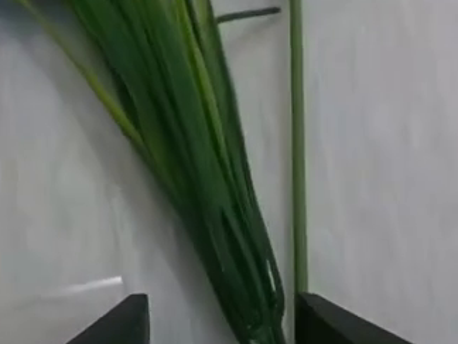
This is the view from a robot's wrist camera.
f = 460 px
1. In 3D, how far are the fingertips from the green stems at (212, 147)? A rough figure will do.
roughly 2 in
